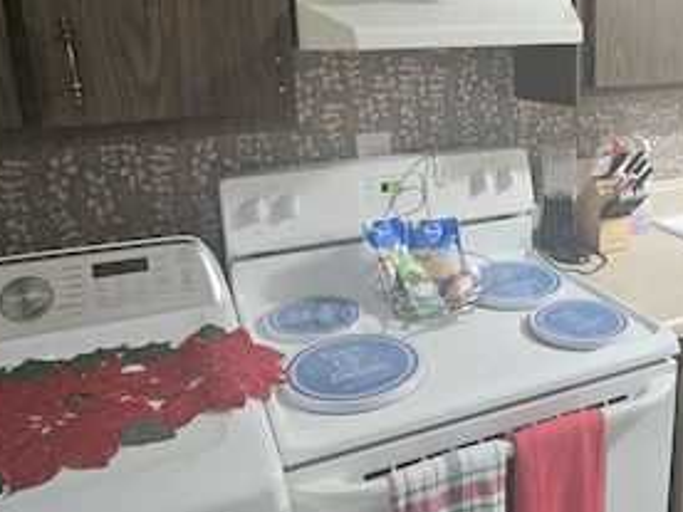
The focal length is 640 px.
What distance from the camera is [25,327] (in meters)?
1.32

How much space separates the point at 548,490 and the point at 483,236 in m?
0.67

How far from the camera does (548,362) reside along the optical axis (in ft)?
3.64

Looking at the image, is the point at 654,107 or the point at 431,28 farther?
the point at 654,107

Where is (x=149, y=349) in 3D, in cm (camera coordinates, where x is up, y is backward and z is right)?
(-15, -121, -31)

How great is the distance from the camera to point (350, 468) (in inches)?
40.0

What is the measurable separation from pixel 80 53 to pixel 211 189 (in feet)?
1.57

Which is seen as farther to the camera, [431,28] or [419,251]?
[419,251]

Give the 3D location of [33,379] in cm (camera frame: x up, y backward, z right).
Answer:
(-18, -116, -46)

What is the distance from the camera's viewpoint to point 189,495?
2.85 ft

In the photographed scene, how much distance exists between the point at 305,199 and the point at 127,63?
1.56ft

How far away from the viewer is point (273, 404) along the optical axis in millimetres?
1098

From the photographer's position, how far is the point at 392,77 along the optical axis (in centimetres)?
157

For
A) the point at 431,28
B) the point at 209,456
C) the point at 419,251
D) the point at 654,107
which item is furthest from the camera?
the point at 654,107

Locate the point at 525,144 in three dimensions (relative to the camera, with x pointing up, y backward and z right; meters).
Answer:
(0.32, -1.71, 0.53)

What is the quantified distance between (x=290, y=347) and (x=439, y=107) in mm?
740

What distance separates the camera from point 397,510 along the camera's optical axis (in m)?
1.03

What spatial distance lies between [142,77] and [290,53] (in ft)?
0.83

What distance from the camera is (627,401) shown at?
3.67 ft

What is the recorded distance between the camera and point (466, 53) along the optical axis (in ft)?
5.24

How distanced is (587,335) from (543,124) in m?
0.77

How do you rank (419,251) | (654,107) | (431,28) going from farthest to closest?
1. (654,107)
2. (419,251)
3. (431,28)

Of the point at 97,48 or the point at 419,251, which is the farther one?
the point at 419,251
